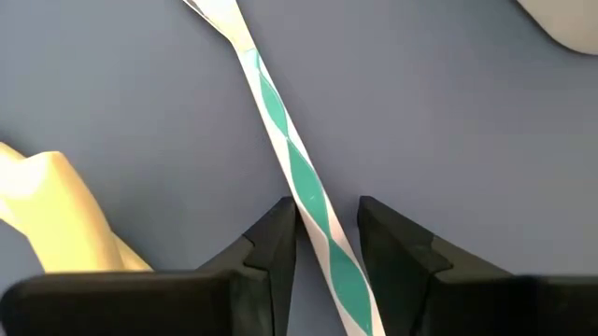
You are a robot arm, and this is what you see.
What's the distance to the green-patterned utensil at (299, 177) from the camera position, in centimetres?
10.3 cm
what sideways move puts the gripper in line with the green-patterned utensil at (299, 177), in centimetres?
1.0 cm left
In the image, to point at the green-patterned utensil at (299, 177), up or down for the end effector?
Up
